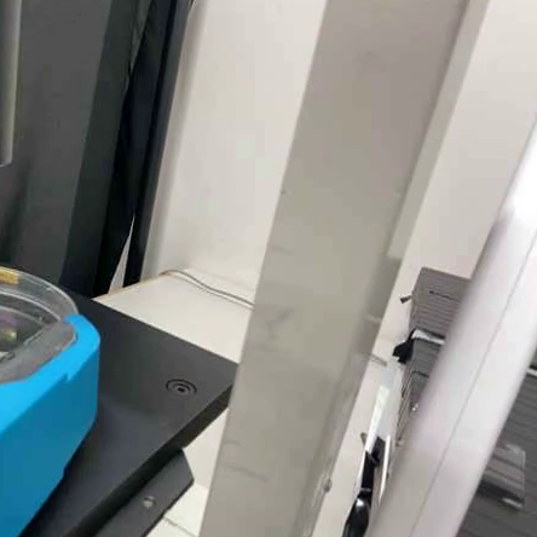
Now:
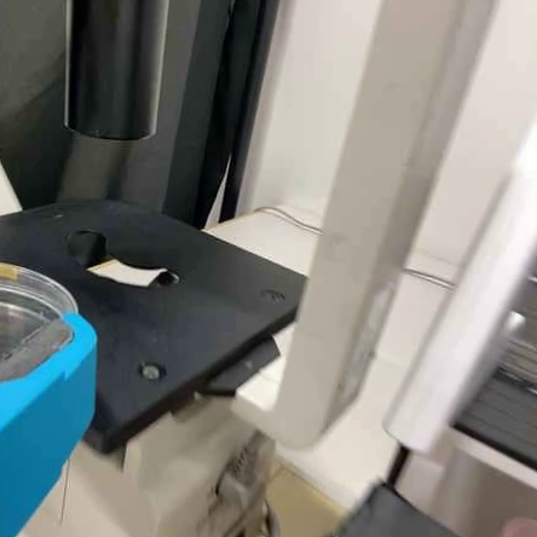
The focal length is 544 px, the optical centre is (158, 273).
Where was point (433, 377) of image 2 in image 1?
[456, 433]
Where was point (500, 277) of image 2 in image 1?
out of view
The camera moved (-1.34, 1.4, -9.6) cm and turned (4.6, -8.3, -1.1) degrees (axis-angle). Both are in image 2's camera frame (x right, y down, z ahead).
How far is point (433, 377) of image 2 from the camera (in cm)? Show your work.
In image 1: (456, 433)
Lens distortion: small
Corrected for the turn = (456, 433) rotated by (-4.6, 8.3, 1.1) degrees = (575, 508)
Parallax in x = 575 - 433 = 142 px
Pixels from centre = 575 - 158 = 417 px
Depth = (focal length * move right - pixels from centre * move ahead) / parallax = (544 * (-1.34) - 417 * (-9.6)) / 142 = (-728.96 - (-4003.2)) / 142 = 3274.24 / 142 = 23.1 cm
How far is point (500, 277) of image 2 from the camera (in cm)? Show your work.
In image 1: out of view, so can't triangulate
Depth ~ 21.5 cm
